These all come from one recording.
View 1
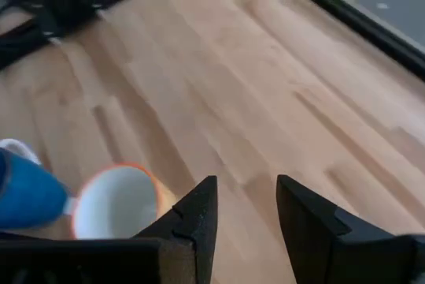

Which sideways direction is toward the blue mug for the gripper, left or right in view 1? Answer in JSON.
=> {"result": "left"}
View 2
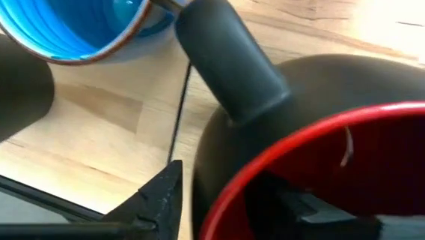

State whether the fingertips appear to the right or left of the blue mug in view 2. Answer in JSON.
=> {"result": "right"}
